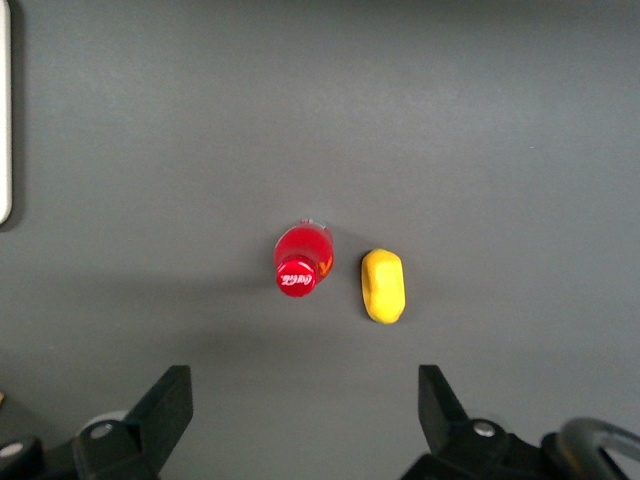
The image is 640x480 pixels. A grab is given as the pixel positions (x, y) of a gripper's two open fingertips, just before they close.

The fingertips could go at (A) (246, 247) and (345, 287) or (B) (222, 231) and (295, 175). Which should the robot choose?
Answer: A

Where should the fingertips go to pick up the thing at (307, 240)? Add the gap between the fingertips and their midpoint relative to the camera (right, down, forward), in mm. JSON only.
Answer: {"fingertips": [[280, 233], [320, 294]], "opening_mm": 54, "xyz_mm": [-18, 18, 283]}

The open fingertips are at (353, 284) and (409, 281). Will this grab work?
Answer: Yes

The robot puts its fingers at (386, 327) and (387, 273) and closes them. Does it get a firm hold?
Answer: No

